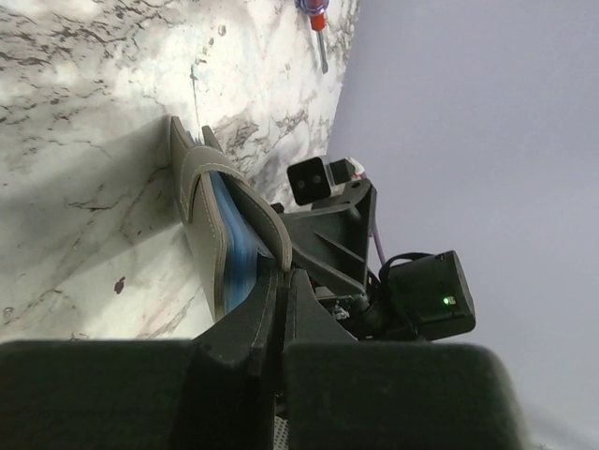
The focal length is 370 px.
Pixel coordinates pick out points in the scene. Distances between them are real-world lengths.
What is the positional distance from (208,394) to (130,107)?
0.525 feet

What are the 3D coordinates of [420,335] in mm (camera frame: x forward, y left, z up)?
(320, -103, -92)

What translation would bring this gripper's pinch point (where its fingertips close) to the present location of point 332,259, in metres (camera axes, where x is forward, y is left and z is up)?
(0.095, -0.027, -0.001)

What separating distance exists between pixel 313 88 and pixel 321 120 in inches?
3.47

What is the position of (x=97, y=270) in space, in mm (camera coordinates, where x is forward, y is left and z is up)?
(178, 100, -20)

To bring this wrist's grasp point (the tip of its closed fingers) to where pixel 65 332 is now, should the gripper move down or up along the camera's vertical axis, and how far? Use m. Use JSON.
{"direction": "down", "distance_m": 0.029}

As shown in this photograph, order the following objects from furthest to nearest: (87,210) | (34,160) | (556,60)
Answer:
(556,60)
(87,210)
(34,160)

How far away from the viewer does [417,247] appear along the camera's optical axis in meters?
0.65

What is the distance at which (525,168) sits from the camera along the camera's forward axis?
55.4 centimetres

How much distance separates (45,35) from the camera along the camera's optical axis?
0.391ft

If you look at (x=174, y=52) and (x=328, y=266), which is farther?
(x=328, y=266)

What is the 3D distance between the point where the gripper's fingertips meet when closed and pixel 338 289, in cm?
9.1

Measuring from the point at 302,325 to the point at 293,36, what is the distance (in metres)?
0.30

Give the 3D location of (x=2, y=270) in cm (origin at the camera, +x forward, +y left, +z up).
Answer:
(13.0, 10.8, -1.5)

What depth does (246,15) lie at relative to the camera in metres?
0.23

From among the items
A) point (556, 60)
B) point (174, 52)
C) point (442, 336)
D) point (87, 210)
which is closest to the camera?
point (87, 210)

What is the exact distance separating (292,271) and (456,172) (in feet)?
1.72

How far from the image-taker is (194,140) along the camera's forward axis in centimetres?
22.2

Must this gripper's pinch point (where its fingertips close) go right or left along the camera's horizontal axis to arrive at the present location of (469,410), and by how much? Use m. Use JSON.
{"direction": "right", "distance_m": 0.021}

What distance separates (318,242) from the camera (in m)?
0.23

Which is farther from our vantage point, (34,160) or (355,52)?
(355,52)

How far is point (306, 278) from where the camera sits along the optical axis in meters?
0.13

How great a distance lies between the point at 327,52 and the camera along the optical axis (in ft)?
1.41

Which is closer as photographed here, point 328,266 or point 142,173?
point 142,173

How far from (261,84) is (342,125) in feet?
1.09

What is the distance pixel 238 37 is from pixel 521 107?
1.537 feet

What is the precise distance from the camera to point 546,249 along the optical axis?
588 millimetres
